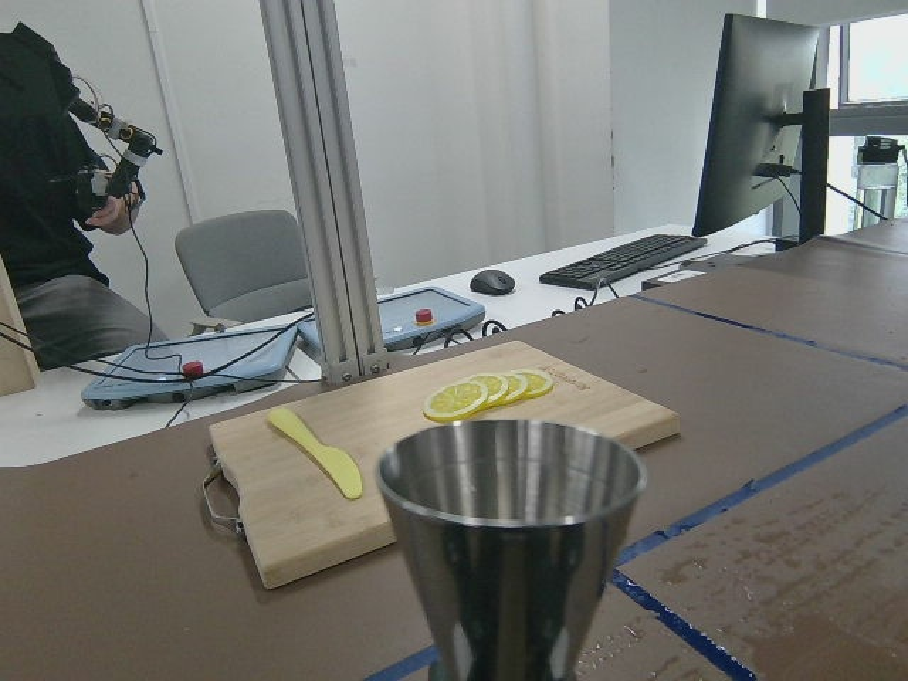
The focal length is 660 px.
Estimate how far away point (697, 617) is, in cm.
34.2
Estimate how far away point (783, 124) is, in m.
1.167
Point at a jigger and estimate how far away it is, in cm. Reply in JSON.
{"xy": [508, 511], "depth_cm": 14.5}
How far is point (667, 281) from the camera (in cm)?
106.6
